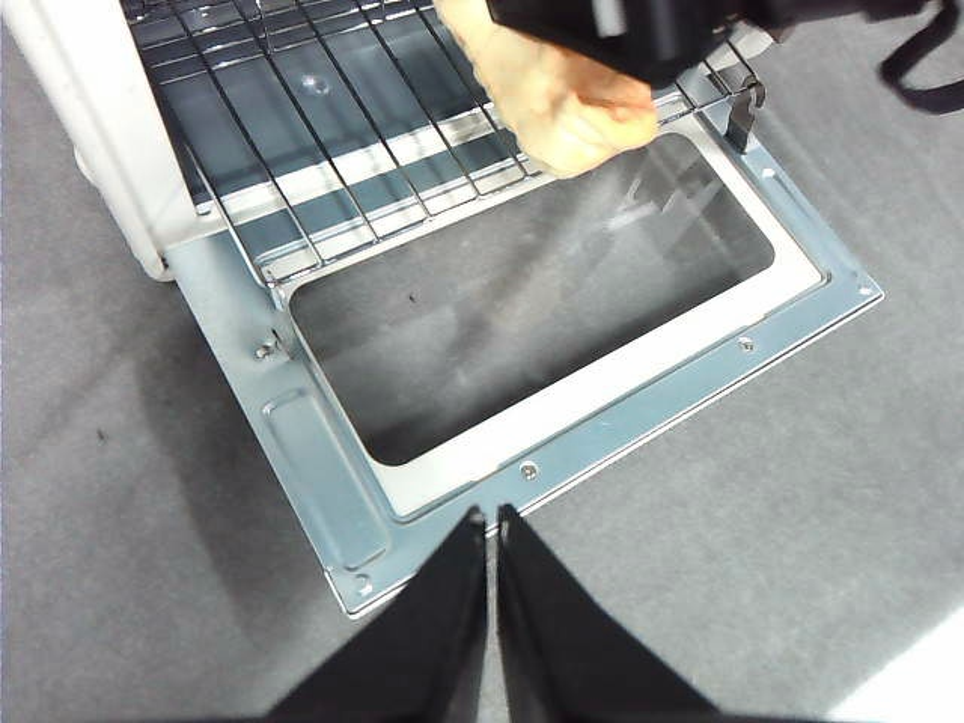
Find the gripper displacement, left-right and up-down in the camera view, that aligns it with the rack near 329,195. Give it in centimeters. left by 7.2 centimeters; up by 3.5 centimeters
Compute the distance along the gripper's forward axis from the finger tips to the rack near 329,195. Give it in centimeters. ~19.4 centimeters
